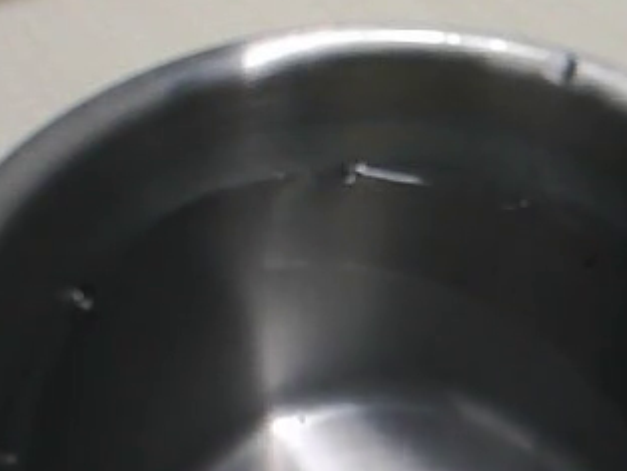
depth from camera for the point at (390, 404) The range from the camera to the point at (390, 404) is 14 cm.
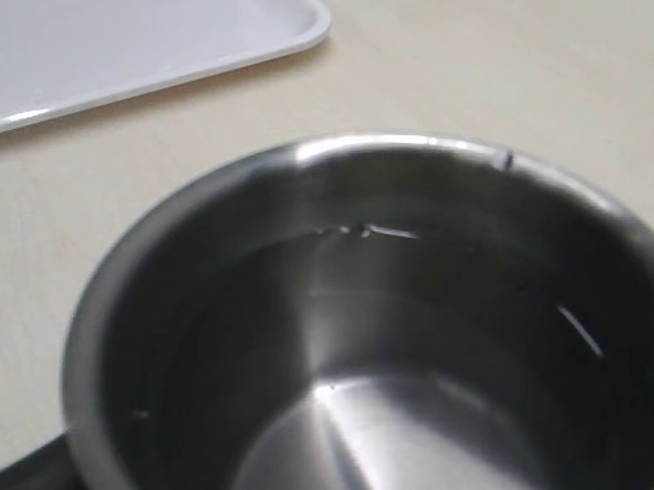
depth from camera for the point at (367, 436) The range from the camera to the point at (367, 436) is 12 cm.
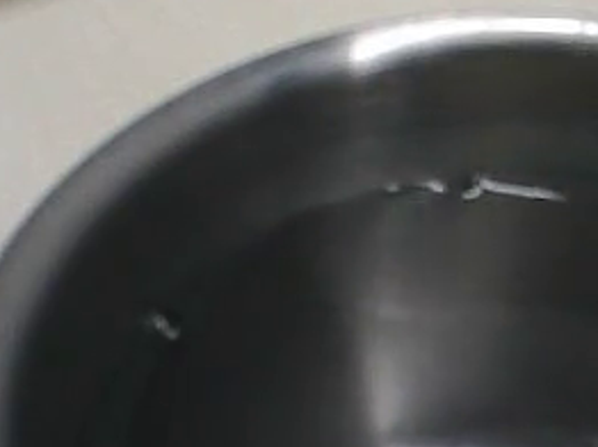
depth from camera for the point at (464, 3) The range from the camera to the point at (464, 3) is 25 cm.
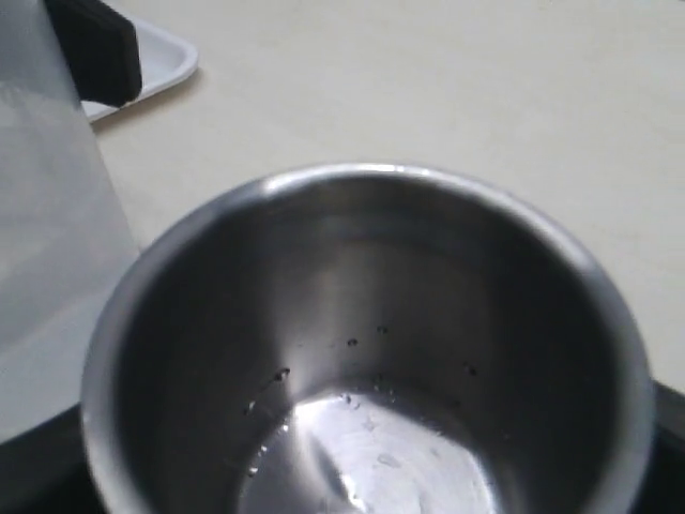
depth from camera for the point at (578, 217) The range from the camera to the point at (578, 217) is 21 cm.
